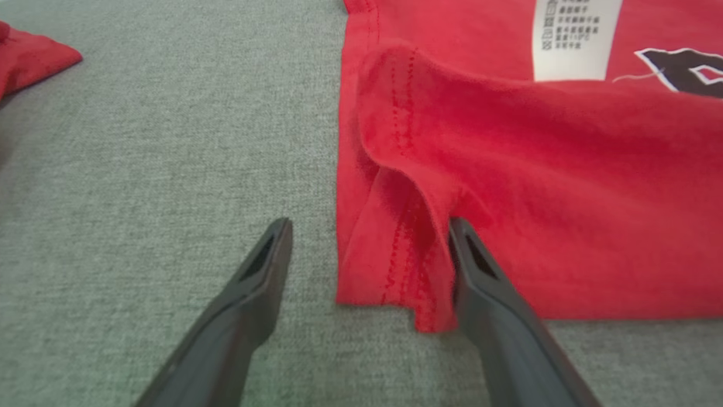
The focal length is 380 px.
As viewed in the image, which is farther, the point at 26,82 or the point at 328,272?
the point at 26,82

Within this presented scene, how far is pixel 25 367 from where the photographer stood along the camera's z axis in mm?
91

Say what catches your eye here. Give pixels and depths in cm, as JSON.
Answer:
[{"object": "white label", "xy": [579, 24], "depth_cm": 10.7}]

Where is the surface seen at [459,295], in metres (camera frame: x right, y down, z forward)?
(0.022, 0.020, 0.084)

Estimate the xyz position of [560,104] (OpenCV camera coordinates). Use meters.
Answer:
(0.059, -0.029, 0.109)

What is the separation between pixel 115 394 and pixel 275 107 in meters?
0.105

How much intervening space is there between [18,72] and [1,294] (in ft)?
0.375

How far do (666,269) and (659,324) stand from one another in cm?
1.5

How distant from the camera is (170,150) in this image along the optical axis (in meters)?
0.134

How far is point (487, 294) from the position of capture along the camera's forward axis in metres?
0.076

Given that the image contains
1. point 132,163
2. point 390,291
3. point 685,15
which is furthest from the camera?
point 685,15

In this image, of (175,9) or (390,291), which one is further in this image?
(175,9)

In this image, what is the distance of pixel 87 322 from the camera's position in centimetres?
9.8

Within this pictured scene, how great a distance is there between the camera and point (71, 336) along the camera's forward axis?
0.096m

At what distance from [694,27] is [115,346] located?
0.284m

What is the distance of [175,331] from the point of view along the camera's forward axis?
0.096 meters

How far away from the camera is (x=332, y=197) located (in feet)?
0.392

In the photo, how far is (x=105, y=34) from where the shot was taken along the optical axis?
19.7 cm
